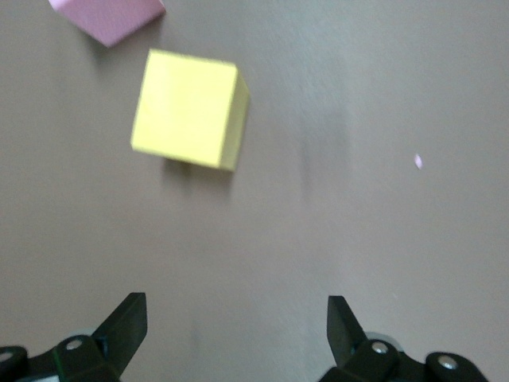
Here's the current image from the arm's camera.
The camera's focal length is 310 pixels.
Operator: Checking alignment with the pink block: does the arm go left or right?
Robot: Left.
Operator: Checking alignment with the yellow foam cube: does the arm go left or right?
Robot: Left.
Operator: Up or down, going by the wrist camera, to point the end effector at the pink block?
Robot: Up.
